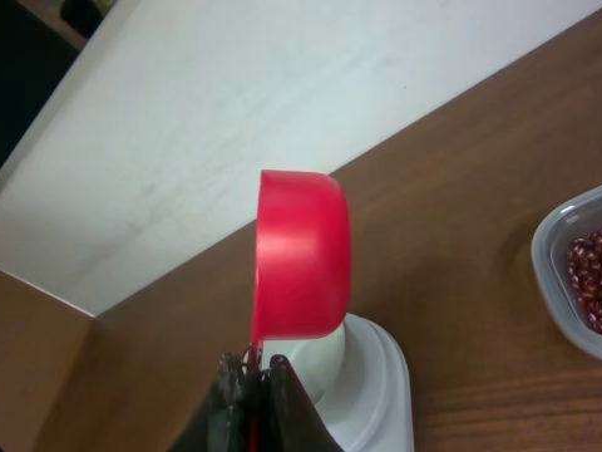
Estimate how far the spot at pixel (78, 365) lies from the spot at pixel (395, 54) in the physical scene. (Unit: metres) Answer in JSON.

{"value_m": 0.958}

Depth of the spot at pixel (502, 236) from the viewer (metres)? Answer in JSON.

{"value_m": 0.396}

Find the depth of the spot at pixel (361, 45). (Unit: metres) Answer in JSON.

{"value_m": 0.535}

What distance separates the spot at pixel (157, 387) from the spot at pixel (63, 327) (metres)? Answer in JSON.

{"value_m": 0.526}

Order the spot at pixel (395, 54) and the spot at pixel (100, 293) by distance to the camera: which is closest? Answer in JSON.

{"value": "spot at pixel (395, 54)"}

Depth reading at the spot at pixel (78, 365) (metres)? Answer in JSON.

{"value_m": 0.940}

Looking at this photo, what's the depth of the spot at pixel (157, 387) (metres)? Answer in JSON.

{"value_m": 0.639}

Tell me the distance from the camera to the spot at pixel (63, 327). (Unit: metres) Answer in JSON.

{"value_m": 0.999}

